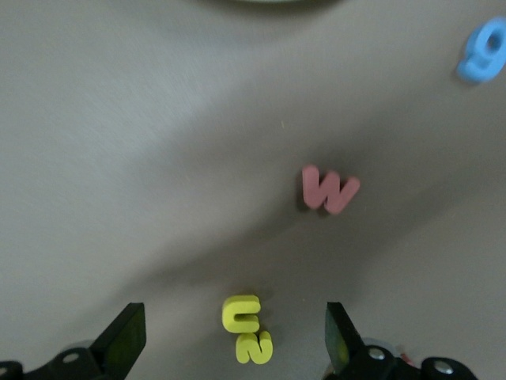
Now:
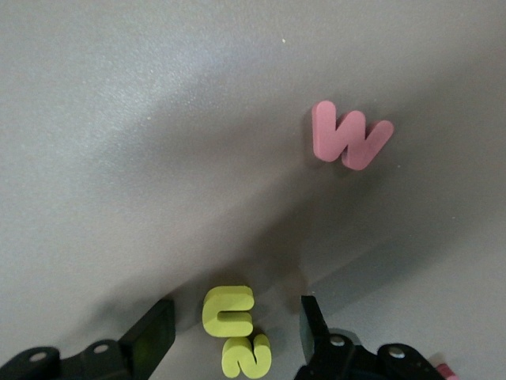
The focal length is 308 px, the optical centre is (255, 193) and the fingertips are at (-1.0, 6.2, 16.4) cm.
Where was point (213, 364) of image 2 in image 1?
[228, 352]
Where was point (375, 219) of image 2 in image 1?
[348, 247]
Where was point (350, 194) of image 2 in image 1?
[329, 229]
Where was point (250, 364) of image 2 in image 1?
[257, 353]
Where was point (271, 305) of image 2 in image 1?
[272, 310]
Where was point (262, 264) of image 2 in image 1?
[266, 279]
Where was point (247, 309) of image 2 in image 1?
[255, 312]
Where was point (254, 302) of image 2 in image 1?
[261, 307]
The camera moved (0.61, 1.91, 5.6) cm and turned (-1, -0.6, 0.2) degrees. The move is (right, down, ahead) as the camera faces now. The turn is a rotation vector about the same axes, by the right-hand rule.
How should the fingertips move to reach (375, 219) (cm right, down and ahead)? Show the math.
In image 1: (348, 247)
Lens distortion: small
Corrected for the turn = (348, 247) rotated by (1, 0.6, -0.2) degrees = (351, 241)
Parallax in x = 351 - 375 = -24 px
Pixels from centre = 351 - 255 = 96 px
Depth = (focal length * move right - pixels from centre * move ahead) / parallax = (308 * 0.61 - 96 * 5.6) / (-24) = (187.88 - 537.6) / (-24) = -349.72 / (-24) = 14.6 cm
Right of the camera = (x - centre x) * depth / focal length = (375 - 255) * 14.6 / 308 = 5.7 cm
Down from the camera = (y - centre y) * depth / focal length = (219 - 193) * 14.6 / 308 = 1.2 cm
From the fingertips = (right, down, depth) - fingertips = (5.7, 1.2, 14.6) - (-1.0, 6.2, 16.4) = (6.7, -5.0, -1.8) cm
Would closing now pinch that exact spot? no
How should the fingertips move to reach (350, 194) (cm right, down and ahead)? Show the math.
In image 1: (329, 229)
Lens distortion: small
Corrected for the turn = (329, 229) rotated by (1, 0.6, -0.2) degrees = (332, 223)
Parallax in y = 223 - 194 = 29 px
Pixels from centre = 223 - 193 = 30 px
Depth = (focal length * move down - pixels from centre * move ahead) / parallax = (308 * 1.91 - 30 * 5.6) / 29 = (588.28 - 168) / 29 = 420.28 / 29 = 14.5 cm
Right of the camera = (x - centre x) * depth / focal length = (350 - 255) * 14.5 / 308 = 4.5 cm
Down from the camera = (y - centre y) * depth / focal length = (194 - 193) * 14.5 / 308 = 0.0 cm
From the fingertips = (right, down, depth) - fingertips = (4.5, 0.0, 14.5) - (-1.0, 6.2, 16.4) = (5.5, -6.2, -1.9) cm
Would closing now pinch that exact spot? no
